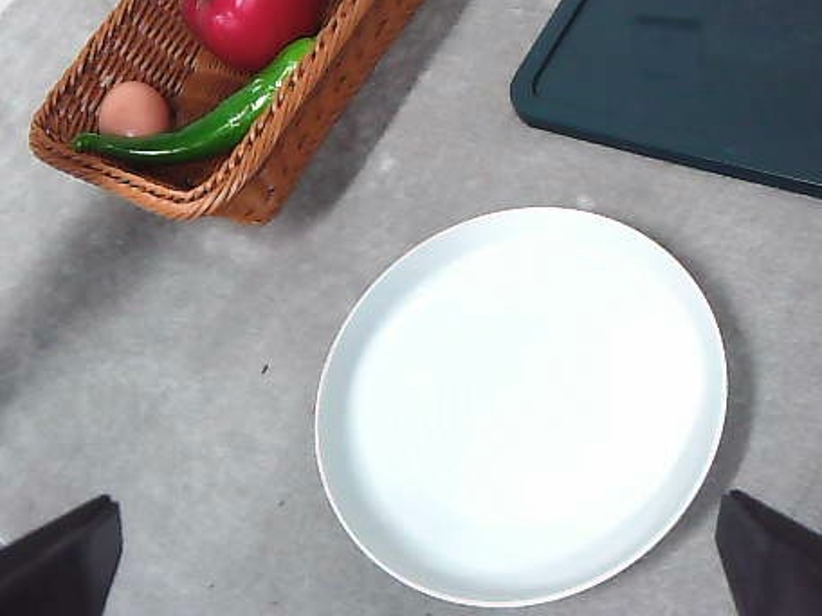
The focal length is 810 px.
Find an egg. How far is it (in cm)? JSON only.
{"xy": [134, 110], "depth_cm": 54.0}
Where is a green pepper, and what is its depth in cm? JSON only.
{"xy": [226, 125], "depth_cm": 49.0}
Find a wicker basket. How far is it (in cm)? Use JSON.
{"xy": [145, 44], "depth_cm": 56.7}
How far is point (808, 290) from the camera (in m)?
0.34
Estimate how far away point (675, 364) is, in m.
0.34
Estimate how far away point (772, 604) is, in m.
0.10
